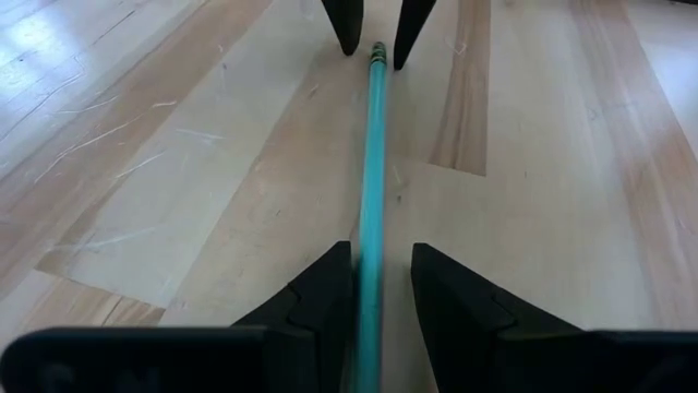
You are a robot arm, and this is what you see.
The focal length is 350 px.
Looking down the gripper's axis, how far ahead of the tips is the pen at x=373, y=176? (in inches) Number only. 1
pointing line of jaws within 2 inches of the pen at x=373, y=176 Yes.
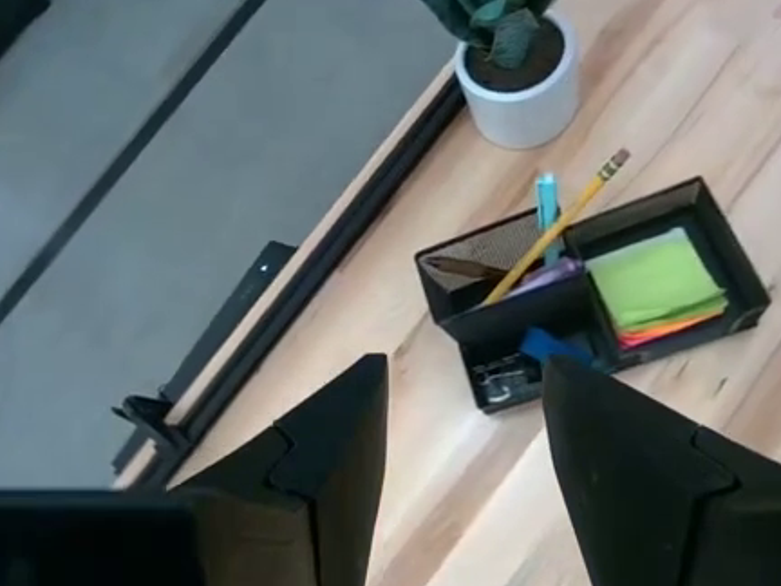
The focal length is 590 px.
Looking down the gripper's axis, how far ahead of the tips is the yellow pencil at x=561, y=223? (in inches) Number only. 11
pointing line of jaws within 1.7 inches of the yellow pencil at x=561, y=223 No.
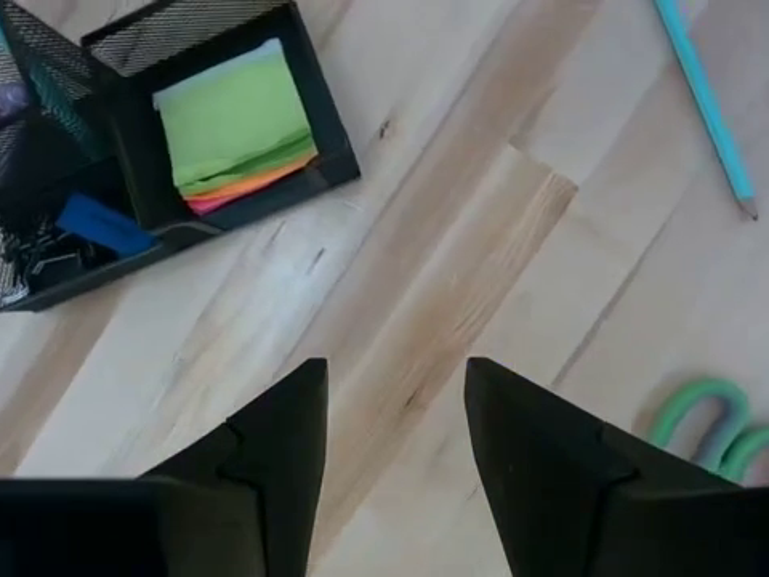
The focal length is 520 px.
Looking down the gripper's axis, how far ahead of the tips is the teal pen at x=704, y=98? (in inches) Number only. 7
